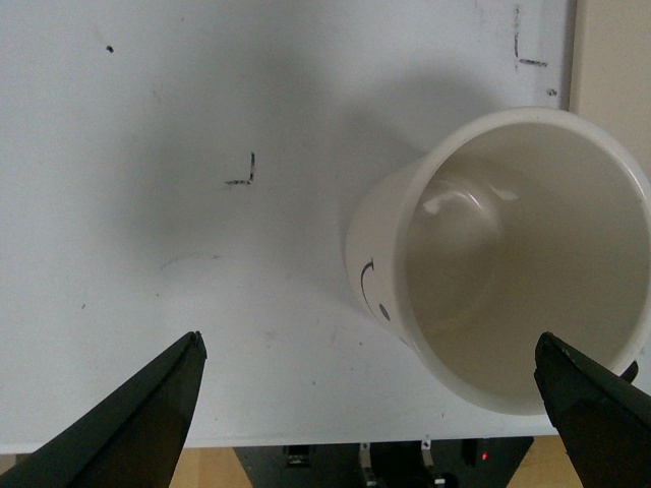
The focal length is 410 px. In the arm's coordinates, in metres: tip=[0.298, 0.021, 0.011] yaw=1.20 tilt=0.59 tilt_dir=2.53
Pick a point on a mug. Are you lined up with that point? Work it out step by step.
Mug: at (509, 255)
Going straight down, the gripper lands at: (308, 302)
Offset right in the image ≈ 0.098 m
Offset up in the image ≈ 0.025 m
Image right, in the arm's axes = (cos(yaw), sin(yaw)) = (cos(1.20), sin(1.20)) = (0.362, 0.932)
Image up, in the arm's axes = (-sin(yaw), cos(yaw)) = (-0.932, 0.362)
Move = offset right × image right + offset up × image up = 0.098 × (0.362, 0.932) + 0.025 × (-0.932, 0.362) = (0.012, 0.100) m
Target = tip + move = (0.298, 0.021) + (0.012, 0.100) = (0.310, 0.121) m
Length of the move = √(0.012² + 0.100²) = 0.101 m
Lined up (within 0.02 m)? 0.101 ≥ 0.02, so no
